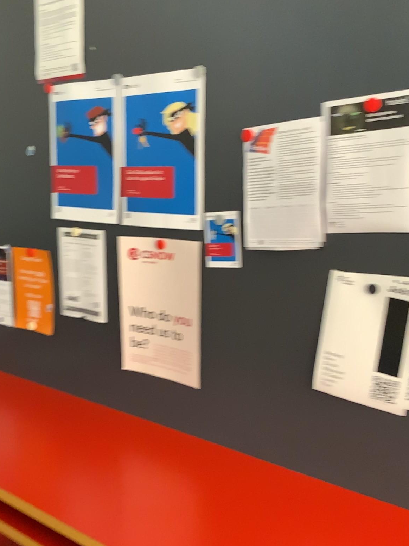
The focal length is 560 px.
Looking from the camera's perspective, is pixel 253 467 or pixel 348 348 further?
pixel 253 467

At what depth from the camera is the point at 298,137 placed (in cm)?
132

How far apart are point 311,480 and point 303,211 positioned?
67cm

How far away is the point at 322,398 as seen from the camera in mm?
1379

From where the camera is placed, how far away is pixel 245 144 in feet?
4.60

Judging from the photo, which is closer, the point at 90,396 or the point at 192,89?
the point at 192,89

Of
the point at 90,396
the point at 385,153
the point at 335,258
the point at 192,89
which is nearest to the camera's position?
the point at 385,153

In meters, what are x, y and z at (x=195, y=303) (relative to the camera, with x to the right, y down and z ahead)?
(-0.02, 0.08, 1.55)

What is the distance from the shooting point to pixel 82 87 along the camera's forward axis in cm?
169

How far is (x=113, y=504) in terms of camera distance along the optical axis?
130 centimetres

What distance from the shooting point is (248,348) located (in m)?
1.49

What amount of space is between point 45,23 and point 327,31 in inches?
37.1

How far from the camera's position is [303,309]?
1.38 meters

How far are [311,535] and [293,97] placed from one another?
97 cm

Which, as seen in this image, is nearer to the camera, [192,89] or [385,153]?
[385,153]

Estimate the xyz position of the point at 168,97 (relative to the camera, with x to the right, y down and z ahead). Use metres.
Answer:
(-0.10, -0.47, 1.51)

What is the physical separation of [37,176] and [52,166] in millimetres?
96

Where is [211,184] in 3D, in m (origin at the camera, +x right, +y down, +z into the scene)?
(0.02, -0.23, 1.48)

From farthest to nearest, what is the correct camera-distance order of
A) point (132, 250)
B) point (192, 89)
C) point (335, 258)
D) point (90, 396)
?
point (90, 396)
point (132, 250)
point (192, 89)
point (335, 258)

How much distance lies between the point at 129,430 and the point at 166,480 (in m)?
0.30

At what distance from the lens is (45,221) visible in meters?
1.86

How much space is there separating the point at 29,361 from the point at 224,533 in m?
1.08

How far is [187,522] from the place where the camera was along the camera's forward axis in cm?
123
